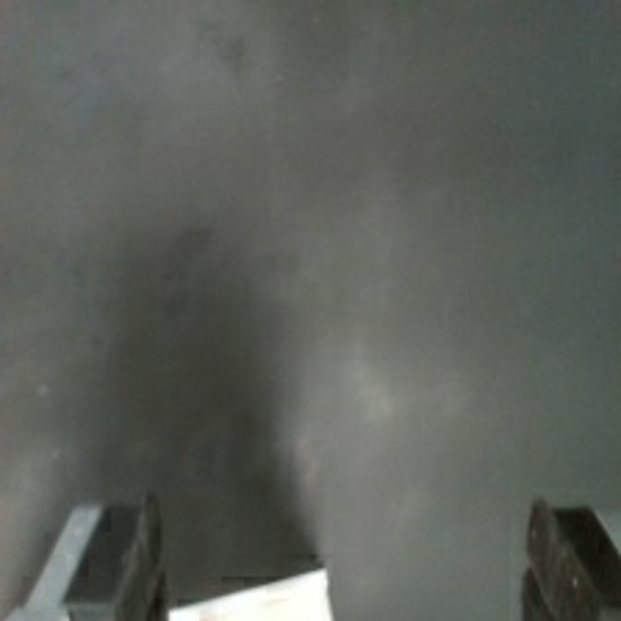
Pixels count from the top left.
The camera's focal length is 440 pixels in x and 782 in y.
* **lens-to-spot at (76, 381) distance:** 12.9 cm
* **nearer the camera, the spot at (84, 70) or the spot at (298, 444):** The spot at (84, 70)
* **depth reading for the spot at (126, 253):** 12.5 cm
